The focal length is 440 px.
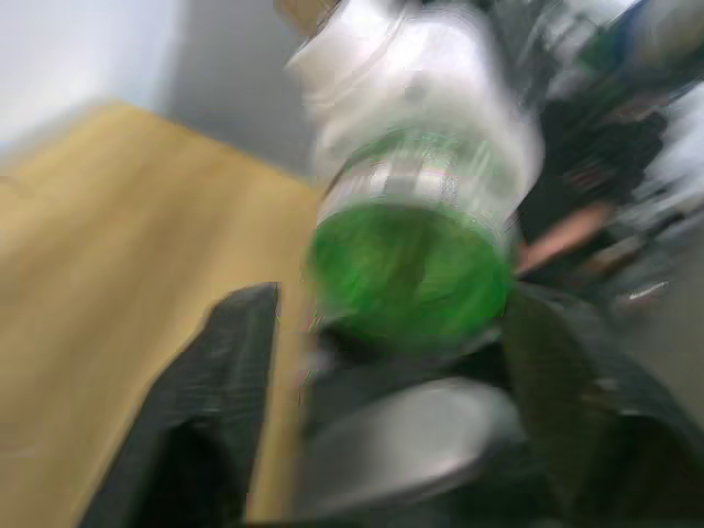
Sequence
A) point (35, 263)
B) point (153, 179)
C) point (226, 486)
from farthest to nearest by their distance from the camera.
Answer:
point (153, 179) > point (35, 263) > point (226, 486)

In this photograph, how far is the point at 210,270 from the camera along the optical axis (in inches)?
14.94

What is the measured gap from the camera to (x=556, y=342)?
0.073 m

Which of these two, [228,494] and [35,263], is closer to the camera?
[228,494]

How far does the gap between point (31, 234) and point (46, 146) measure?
13.3 cm

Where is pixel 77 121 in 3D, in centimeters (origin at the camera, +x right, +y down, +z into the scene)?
(-29.3, -15.1, 46.2)

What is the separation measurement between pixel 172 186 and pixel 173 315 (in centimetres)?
17.5

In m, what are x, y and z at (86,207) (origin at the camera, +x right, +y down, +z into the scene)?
(-0.228, -0.047, 0.371)

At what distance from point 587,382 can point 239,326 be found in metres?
0.057

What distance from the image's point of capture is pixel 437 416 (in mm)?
370

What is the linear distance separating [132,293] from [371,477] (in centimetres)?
25.0

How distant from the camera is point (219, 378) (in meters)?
0.063

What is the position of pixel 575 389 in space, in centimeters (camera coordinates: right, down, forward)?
(3.6, 2.0, 6.8)

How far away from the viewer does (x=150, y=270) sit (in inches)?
13.76

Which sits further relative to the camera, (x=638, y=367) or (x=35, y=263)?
(x=35, y=263)

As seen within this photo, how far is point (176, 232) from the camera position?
397 millimetres

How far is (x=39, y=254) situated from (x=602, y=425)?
366 millimetres

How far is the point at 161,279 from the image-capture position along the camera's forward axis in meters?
0.347

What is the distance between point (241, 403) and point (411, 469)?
335 millimetres

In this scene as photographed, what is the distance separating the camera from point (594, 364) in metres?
0.065

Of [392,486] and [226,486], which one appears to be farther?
[392,486]

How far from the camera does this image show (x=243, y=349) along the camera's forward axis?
0.069 metres

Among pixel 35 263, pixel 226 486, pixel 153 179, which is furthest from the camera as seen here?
pixel 153 179
